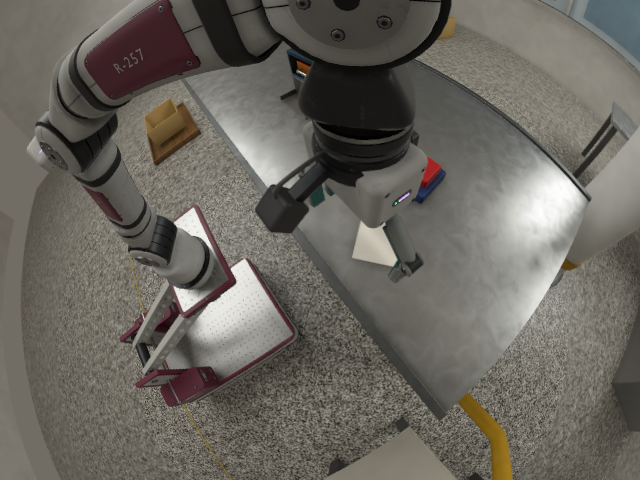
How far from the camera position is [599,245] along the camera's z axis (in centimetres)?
71.9

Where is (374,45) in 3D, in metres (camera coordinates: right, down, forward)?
(0.019, -0.068, 0.068)

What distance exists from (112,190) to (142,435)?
203.7 centimetres

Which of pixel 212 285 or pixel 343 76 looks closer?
pixel 343 76

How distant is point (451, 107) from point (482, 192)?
1.442ft

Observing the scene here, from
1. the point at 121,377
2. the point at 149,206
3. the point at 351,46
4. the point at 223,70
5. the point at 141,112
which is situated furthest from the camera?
the point at 141,112

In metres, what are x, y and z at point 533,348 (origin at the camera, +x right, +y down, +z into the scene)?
(1.395, 0.709, 1.115)

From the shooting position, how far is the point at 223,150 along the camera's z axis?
209.7cm

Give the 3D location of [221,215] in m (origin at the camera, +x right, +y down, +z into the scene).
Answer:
(-0.743, -0.185, 1.795)

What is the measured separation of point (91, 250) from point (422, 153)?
303.7cm

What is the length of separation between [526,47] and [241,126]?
5.081 m

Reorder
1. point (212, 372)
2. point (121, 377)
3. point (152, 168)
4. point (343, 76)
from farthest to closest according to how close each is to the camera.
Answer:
point (152, 168) > point (121, 377) > point (212, 372) > point (343, 76)

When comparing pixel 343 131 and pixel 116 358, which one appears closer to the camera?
pixel 343 131

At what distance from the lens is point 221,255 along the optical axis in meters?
0.722

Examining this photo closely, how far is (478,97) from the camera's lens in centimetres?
85.3

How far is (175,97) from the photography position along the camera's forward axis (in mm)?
2801

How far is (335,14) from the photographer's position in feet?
0.196

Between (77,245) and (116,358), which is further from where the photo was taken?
(77,245)

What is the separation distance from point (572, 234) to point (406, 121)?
3.174 feet

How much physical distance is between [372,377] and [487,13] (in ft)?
18.826

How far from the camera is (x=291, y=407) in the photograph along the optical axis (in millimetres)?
1211

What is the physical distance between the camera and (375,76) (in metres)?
0.087

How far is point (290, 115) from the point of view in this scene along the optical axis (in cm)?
91.3
